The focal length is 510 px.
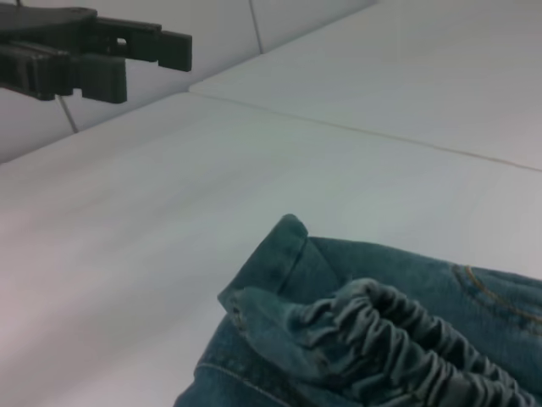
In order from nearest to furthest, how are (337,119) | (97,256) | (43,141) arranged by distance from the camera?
(97,256) < (337,119) < (43,141)

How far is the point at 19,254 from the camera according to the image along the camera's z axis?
1.713ft

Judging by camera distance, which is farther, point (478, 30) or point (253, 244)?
point (478, 30)

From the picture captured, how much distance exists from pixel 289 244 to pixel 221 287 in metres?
0.11

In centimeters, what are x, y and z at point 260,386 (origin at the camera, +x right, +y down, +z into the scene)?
(-0.8, 9.3, 26.5)

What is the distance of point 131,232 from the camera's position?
51.3cm

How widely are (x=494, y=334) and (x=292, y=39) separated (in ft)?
2.91

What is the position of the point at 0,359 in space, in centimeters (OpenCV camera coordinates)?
(-20.7, 11.7, 38.8)

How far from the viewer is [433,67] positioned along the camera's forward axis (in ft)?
2.43

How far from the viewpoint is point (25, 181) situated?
0.69m

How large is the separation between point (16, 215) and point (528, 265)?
0.54 metres

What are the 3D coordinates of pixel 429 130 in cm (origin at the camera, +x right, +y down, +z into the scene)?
(16.9, -8.2, 56.8)

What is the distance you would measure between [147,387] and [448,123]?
419 mm

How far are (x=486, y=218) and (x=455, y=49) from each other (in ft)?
1.52

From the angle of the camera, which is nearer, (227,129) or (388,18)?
(227,129)

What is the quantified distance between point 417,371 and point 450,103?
0.46 metres

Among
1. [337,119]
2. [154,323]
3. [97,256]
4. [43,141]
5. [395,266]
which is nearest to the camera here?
[395,266]

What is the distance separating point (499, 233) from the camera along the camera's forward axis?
1.285 ft

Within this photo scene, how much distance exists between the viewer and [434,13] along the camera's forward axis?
39.10 inches

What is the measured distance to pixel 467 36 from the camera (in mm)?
832

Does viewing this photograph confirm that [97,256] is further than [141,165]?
No

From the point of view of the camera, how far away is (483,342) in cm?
26.0

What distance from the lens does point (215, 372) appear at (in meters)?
0.28
